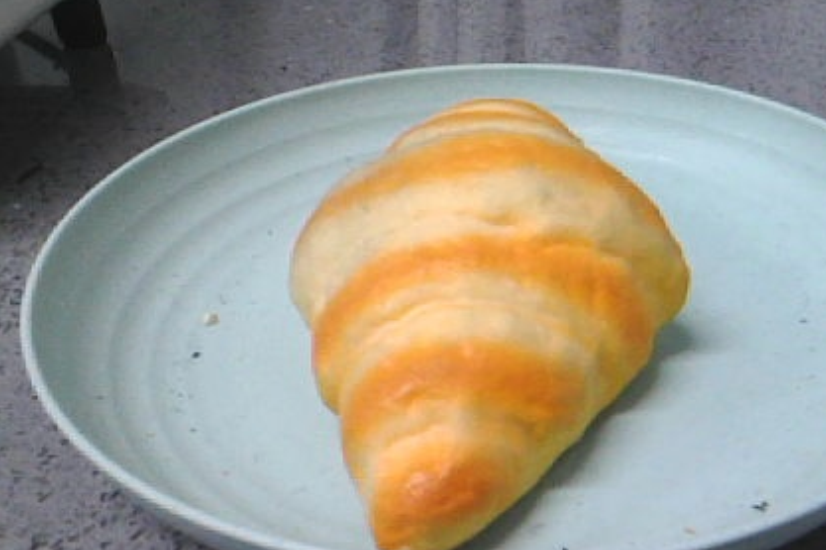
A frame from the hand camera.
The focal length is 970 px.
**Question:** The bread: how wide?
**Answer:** around 77 millimetres

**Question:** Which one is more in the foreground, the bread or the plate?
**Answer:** the bread

